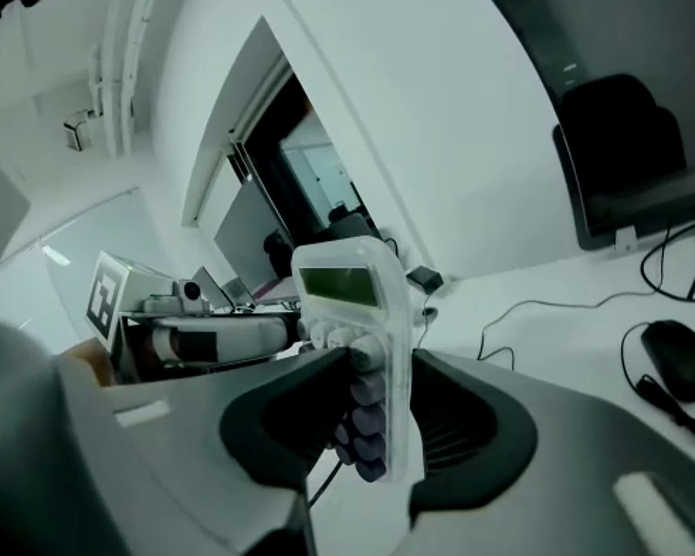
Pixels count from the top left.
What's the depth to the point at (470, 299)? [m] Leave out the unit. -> 0.398
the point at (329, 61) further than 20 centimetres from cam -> yes
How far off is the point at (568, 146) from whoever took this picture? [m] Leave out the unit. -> 0.147
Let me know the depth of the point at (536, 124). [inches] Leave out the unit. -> 10.1
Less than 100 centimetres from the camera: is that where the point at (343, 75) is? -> yes
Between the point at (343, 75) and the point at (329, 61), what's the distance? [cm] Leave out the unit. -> 6.7
